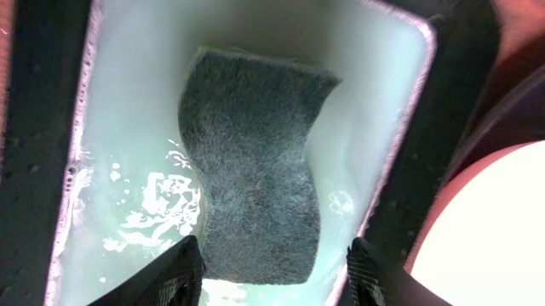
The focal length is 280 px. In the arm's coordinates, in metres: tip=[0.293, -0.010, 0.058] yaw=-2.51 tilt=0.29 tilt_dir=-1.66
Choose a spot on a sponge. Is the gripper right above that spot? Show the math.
Sponge: at (252, 99)
Spot straight below the gripper: (256, 203)
Error right in the picture ≈ -0.002 m
Error up in the picture ≈ 0.050 m
Picture right, in the arm's axes = (cos(yaw), sin(yaw)) = (cos(-2.51), sin(-2.51)) = (-0.807, -0.590)
Picture up, in the arm's axes = (-sin(yaw), cos(yaw)) = (0.590, -0.807)
Move = error right × picture right + error up × picture up = -0.002 × (-0.807, -0.590) + 0.050 × (0.590, -0.807) = (0.031, -0.039) m
New position = tip + move = (0.293, -0.010) + (0.031, -0.039) = (0.324, -0.049) m
Distance to move = √(0.031² + (-0.039)²) = 0.050 m
Lined up (within 0.02 m)? 0.050 ≥ 0.02, so no
